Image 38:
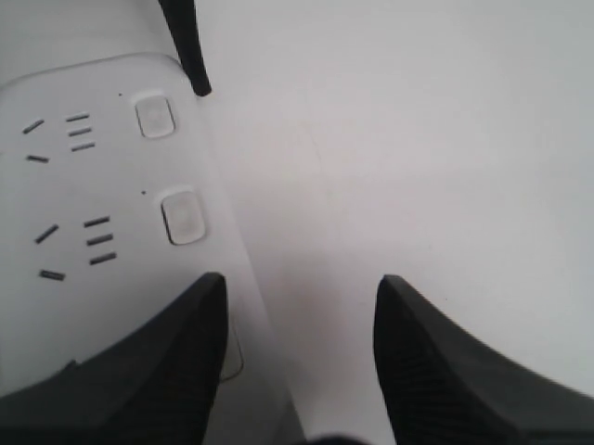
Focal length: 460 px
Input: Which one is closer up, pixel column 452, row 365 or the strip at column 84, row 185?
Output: Of the two, pixel column 452, row 365 and the strip at column 84, row 185, the one nearest the camera is pixel column 452, row 365.
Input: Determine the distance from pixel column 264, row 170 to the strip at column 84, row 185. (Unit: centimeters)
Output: Going straight from pixel column 264, row 170 to the strip at column 84, row 185 covers 6.7 cm.
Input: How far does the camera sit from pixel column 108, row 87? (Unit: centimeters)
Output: In camera coordinates, pixel column 108, row 87 has a depth of 16.4 cm.
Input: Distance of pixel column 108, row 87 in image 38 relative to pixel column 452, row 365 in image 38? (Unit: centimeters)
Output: The 3D distance between pixel column 452, row 365 in image 38 and pixel column 108, row 87 in image 38 comes to 14.5 cm.
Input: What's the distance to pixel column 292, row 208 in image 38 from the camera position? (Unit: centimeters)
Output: The image puts pixel column 292, row 208 in image 38 at a depth of 17.9 cm.
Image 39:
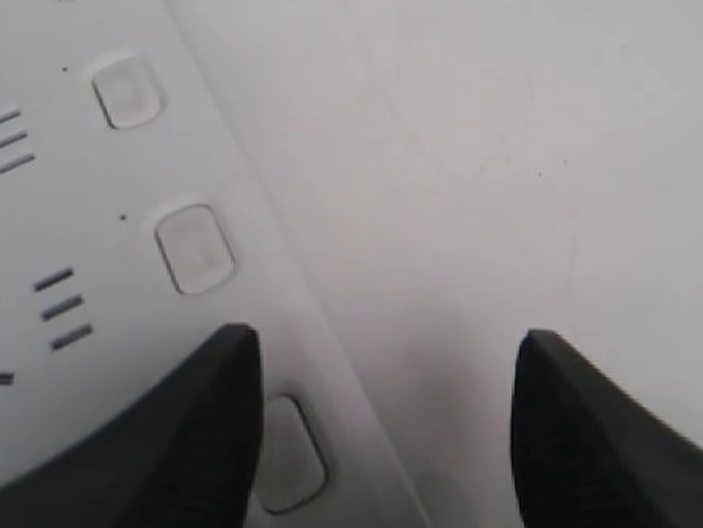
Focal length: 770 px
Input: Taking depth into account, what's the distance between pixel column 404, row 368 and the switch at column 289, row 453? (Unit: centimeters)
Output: distance from pixel column 404, row 368 to the switch at column 289, row 453 is roughly 3.5 cm
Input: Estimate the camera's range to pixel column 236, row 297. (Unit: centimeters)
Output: The scene depth at pixel column 236, row 297 is 13.5 cm.
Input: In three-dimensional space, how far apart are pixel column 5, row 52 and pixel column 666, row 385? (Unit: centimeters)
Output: Between pixel column 5, row 52 and pixel column 666, row 385, the distance is 14.7 cm.
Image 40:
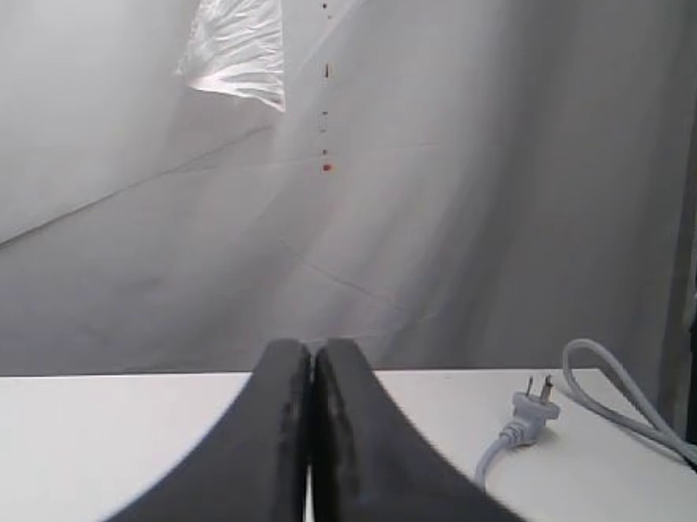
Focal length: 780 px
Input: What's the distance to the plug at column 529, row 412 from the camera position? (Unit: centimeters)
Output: From the viewpoint of this photo, the plug at column 529, row 412 is 63.6 cm away.
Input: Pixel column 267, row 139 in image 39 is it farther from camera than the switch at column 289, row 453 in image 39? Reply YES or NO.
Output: YES
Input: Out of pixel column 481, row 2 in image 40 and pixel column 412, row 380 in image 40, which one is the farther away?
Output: Seen from the camera, of pixel column 481, row 2 in image 40 and pixel column 412, row 380 in image 40 the further one is pixel column 481, row 2 in image 40.
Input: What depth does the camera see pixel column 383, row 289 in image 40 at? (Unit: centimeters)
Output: The distance from the camera to pixel column 383, row 289 in image 40 comes out to 105.1 cm.
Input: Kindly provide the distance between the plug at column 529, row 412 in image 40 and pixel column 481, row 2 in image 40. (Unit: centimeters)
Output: The segment joining the plug at column 529, row 412 in image 40 and pixel column 481, row 2 in image 40 has a length of 56.3 cm.
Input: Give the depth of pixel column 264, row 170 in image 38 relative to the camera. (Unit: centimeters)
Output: The distance from the camera to pixel column 264, row 170 in image 38 comes out to 18.5 cm.
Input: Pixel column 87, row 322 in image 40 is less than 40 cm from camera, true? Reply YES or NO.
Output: NO
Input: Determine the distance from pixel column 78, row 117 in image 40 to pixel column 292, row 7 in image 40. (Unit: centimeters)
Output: The 3D distance between pixel column 78, row 117 in image 40 and pixel column 292, row 7 in image 40 comes to 28.9 cm.
